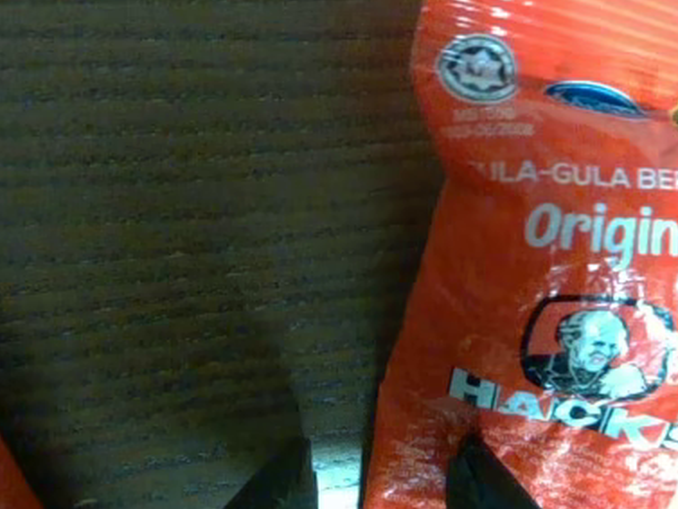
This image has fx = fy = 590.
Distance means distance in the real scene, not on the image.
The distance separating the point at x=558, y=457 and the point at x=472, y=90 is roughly fifty-eight millimetres.
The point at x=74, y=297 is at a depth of eighty-three millimetres.
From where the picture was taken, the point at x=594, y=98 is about ninety millimetres away.
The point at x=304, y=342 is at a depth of ninety-two millimetres.
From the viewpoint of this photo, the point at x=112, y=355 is eighty-six millimetres away.
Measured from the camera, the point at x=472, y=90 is eighty-eight millimetres away.
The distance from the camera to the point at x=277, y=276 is ninety millimetres.
